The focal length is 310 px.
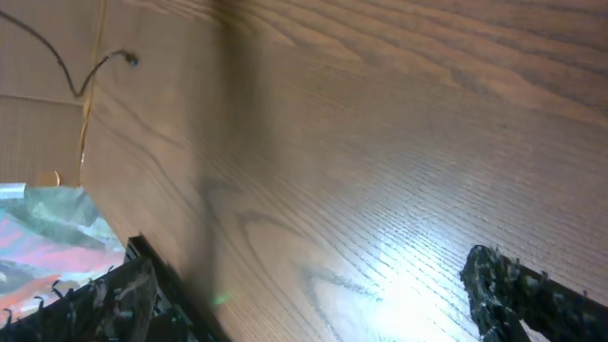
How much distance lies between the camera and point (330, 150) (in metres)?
0.30

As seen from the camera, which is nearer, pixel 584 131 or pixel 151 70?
pixel 584 131

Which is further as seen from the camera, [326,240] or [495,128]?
[326,240]

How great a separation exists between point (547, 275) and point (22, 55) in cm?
88.2

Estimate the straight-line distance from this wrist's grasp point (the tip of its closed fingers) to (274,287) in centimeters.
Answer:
27.4

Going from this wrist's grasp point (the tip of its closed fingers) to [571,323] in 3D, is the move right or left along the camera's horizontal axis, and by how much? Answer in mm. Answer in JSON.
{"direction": "right", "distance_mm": 52}

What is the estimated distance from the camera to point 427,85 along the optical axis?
243 millimetres

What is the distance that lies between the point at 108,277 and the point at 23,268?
1.00m

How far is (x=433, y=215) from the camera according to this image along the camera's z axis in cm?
24.0

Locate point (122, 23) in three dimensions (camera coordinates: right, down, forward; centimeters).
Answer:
(-35.9, -29.4, 61.2)

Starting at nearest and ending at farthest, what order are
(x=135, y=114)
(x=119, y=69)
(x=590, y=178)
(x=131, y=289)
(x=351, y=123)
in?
(x=131, y=289)
(x=590, y=178)
(x=351, y=123)
(x=135, y=114)
(x=119, y=69)

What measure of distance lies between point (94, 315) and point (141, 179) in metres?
0.55

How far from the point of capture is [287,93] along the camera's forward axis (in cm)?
33.5

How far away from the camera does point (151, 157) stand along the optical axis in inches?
20.97

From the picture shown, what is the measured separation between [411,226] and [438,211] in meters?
0.03

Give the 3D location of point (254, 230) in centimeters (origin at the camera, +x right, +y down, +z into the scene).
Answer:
(-5.6, 7.3, 36.9)

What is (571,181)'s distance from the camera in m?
0.19

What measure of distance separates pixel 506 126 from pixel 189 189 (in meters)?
0.40

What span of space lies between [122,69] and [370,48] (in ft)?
1.79

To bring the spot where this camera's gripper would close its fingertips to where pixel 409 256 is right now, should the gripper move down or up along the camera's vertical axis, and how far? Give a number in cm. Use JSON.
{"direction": "down", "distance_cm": 3.6}

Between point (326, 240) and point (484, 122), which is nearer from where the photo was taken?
point (484, 122)

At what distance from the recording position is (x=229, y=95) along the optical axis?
1.306 ft

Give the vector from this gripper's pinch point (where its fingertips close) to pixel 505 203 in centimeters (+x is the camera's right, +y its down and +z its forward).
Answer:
(14.1, -1.1, 11.5)

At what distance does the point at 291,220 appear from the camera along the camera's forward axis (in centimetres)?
33.3

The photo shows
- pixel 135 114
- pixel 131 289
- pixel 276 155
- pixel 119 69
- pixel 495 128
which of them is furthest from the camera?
pixel 119 69

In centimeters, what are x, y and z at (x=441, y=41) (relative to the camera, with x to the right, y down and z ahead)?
(10.8, -9.9, 23.6)

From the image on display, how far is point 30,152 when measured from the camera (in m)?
0.69
